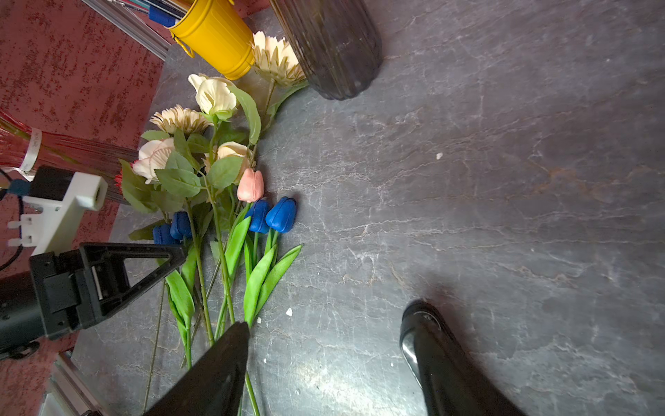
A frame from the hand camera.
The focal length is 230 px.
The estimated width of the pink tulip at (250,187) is 3.4 cm.
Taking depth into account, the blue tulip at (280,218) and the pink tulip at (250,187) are 7.1 cm apart.
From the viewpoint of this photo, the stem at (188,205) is 36.8 cm away.
